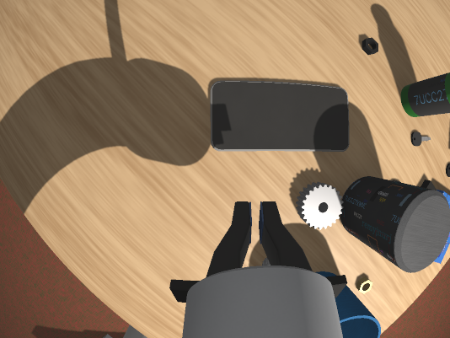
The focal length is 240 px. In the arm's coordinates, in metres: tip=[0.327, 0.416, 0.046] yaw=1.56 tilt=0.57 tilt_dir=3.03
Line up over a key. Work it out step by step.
Key: at (418, 138)
Where the gripper would land: (244, 191)
Offset right in the picture ≈ 0.232 m
Offset up in the picture ≈ 0.064 m
Picture right, in the arm's axes = (cos(yaw), sin(yaw)) = (cos(1.56), sin(1.56)) = (0.011, 1.000)
Picture up, in the arm's axes = (-sin(yaw), cos(yaw)) = (-1.000, 0.011)
Move = offset right × picture right + offset up × picture up = 0.232 × (0.011, 1.000) + 0.064 × (-1.000, 0.011) = (-0.061, 0.233) m
Goal = tip + move = (0.327, 0.416) + (-0.061, 0.233) = (0.266, 0.649) m
Distance to move = √((-0.061)² + 0.233²) = 0.241 m
Lined up already (within 0.02 m)? 0.241 ≥ 0.02, so no
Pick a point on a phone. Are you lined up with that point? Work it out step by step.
Phone: at (278, 116)
Where the gripper would land: (244, 191)
Offset right in the picture ≈ 0.035 m
Offset up in the picture ≈ 0.076 m
Picture right, in the arm's axes = (cos(yaw), sin(yaw)) = (cos(1.56), sin(1.56)) = (0.011, 1.000)
Picture up, in the arm's axes = (-sin(yaw), cos(yaw)) = (-1.000, 0.011)
Move = offset right × picture right + offset up × picture up = 0.035 × (0.011, 1.000) + 0.076 × (-1.000, 0.011) = (-0.076, 0.036) m
Goal = tip + move = (0.327, 0.416) + (-0.076, 0.036) = (0.251, 0.452) m
Distance to move = √((-0.076)² + 0.036²) = 0.084 m
Lined up (within 0.02 m)? 0.084 ≥ 0.02, so no
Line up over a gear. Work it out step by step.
Gear: at (325, 208)
Where the gripper would land: (244, 191)
Offset right in the picture ≈ 0.085 m
Offset up in the picture ≈ -0.018 m
Picture right, in the arm's axes = (cos(yaw), sin(yaw)) = (cos(1.56), sin(1.56)) = (0.011, 1.000)
Picture up, in the arm's axes = (-sin(yaw), cos(yaw)) = (-1.000, 0.011)
Move = offset right × picture right + offset up × picture up = 0.085 × (0.011, 1.000) + (-0.018) × (-1.000, 0.011) = (0.019, 0.085) m
Goal = tip + move = (0.327, 0.416) + (0.019, 0.085) = (0.346, 0.501) m
Distance to move = √(0.019² + 0.085²) = 0.087 m
Lined up already (within 0.02 m)? 0.087 ≥ 0.02, so no
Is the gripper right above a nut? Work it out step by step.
Nut: at (365, 287)
Where the gripper would land: (244, 191)
Offset right in the picture ≈ 0.165 m
Offset up in the picture ≈ -0.137 m
Picture right, in the arm's axes = (cos(yaw), sin(yaw)) = (cos(1.56), sin(1.56)) = (0.011, 1.000)
Picture up, in the arm's axes = (-sin(yaw), cos(yaw)) = (-1.000, 0.011)
Move = offset right × picture right + offset up × picture up = 0.165 × (0.011, 1.000) + (-0.137) × (-1.000, 0.011) = (0.139, 0.163) m
Goal = tip + move = (0.327, 0.416) + (0.139, 0.163) = (0.466, 0.579) m
Distance to move = √(0.139² + 0.163²) = 0.214 m
Lined up (within 0.02 m)? 0.214 ≥ 0.02, so no
